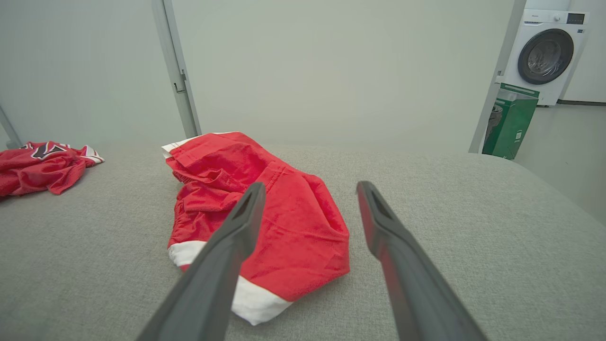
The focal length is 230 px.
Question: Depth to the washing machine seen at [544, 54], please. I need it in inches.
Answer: 82.2

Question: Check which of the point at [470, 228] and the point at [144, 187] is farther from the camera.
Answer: point at [144, 187]

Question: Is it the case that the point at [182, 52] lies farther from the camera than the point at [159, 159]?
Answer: yep

